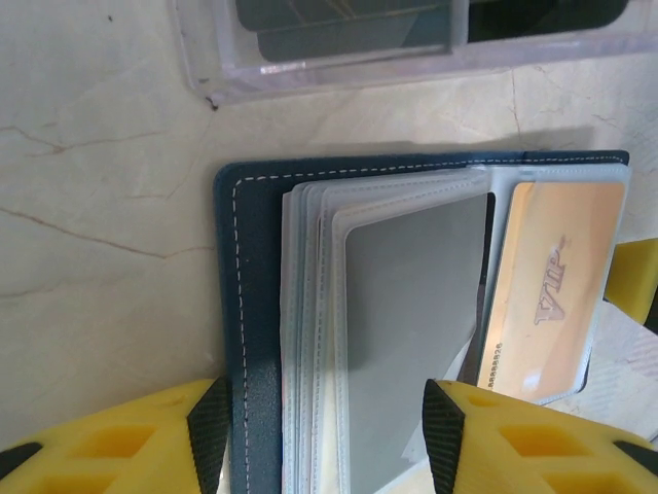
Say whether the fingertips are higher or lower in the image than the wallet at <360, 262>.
lower
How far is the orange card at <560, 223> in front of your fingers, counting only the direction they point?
approximately 55 millimetres
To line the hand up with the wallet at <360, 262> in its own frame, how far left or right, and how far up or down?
right 8 millimetres, up 27 millimetres
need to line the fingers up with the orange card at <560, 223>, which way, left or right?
right
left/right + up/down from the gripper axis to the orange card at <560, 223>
right 78 millimetres, up 21 millimetres
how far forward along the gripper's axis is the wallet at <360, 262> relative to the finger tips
approximately 16 millimetres
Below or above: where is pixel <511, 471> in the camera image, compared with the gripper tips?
below
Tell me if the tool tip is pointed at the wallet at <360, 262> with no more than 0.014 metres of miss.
no
